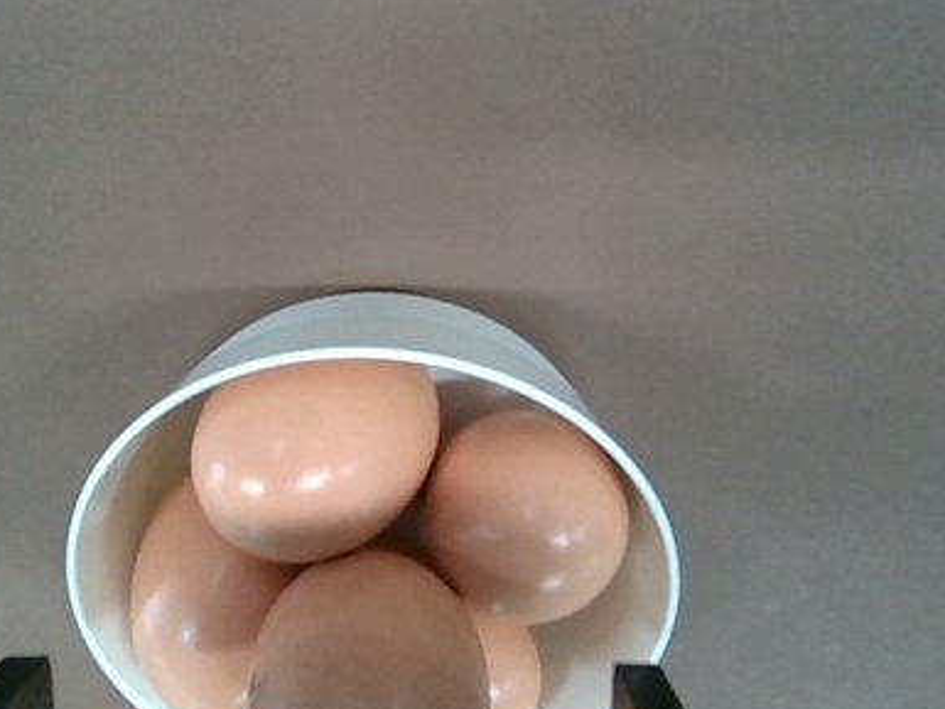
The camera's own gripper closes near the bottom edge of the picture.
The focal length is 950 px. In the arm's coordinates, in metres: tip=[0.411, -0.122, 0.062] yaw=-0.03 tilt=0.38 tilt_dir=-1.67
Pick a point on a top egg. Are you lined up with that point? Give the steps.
Top egg: at (369, 690)
Going straight down, the gripper lands at: (340, 683)
Error right in the picture ≈ 0.006 m
Error up in the picture ≈ 0.009 m
Picture right, in the arm's axes = (cos(yaw), sin(yaw)) = (cos(-0.03), sin(-0.03)) = (1.000, -0.030)
Picture up, in the arm's axes = (-sin(yaw), cos(yaw)) = (0.030, 1.000)
Move = error right * picture right + error up * picture up = 0.006 * (1.000, -0.030) + 0.009 * (0.030, 1.000) = (0.006, 0.009) m
New position = tip + move = (0.411, -0.122) + (0.006, 0.009) = (0.417, -0.113) m
Distance to move = sqrt(0.006^2 + 0.009^2) = 0.011 m
Lined up (within 0.02 m)? 0.011 < 0.02, so yes
